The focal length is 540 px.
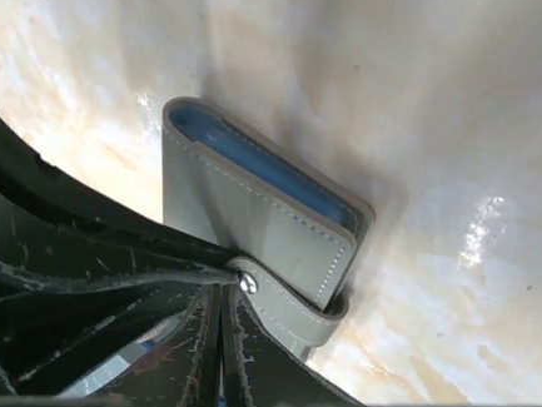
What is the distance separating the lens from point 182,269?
16.3 cm

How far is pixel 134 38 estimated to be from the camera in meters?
0.18

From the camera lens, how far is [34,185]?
127mm

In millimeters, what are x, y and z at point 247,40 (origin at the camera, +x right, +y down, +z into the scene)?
(-7, -46, 153)

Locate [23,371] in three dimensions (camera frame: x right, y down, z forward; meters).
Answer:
(-0.066, 0.045, 0.139)

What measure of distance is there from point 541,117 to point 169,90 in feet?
0.40

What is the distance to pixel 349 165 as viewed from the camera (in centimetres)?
15.5

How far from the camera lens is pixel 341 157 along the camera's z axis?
155 mm

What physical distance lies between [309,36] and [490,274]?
7.8 cm

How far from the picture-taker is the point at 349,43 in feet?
0.43

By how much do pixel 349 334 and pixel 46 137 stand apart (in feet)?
0.62

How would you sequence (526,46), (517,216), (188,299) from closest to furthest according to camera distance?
(526,46), (517,216), (188,299)

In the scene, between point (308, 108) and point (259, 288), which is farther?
point (259, 288)

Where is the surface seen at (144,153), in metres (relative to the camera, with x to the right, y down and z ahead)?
(-0.054, -0.021, 0.226)

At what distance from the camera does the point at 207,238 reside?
199mm

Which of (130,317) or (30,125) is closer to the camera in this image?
(130,317)

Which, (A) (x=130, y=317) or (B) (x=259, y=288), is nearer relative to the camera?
(A) (x=130, y=317)

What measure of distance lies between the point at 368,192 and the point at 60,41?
14.5 centimetres

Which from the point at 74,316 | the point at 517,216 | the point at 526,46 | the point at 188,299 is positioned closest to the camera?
the point at 526,46

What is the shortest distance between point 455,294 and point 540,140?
57mm

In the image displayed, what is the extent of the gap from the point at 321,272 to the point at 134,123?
0.10 m

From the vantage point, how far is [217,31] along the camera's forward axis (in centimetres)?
15.9

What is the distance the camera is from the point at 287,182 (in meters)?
0.17
